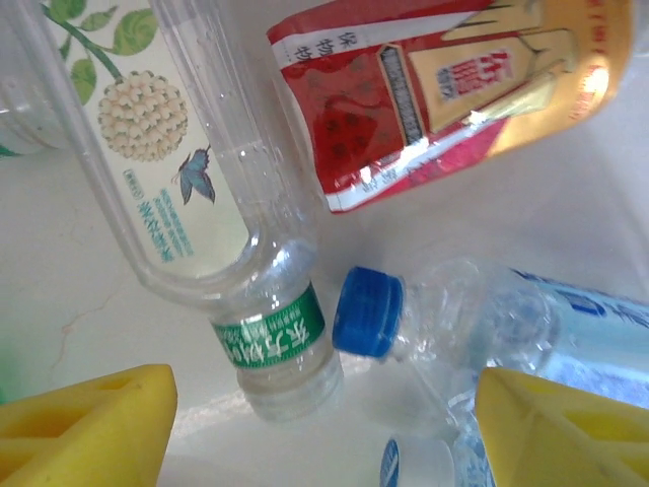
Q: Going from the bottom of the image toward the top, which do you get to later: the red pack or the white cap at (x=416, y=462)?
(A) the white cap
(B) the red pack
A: (B)
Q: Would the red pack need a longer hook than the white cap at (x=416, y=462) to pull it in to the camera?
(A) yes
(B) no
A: (B)
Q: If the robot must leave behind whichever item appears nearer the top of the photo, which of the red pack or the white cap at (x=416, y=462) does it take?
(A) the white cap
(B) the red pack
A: (A)
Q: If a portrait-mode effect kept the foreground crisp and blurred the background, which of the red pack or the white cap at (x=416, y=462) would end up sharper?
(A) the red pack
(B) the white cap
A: (A)
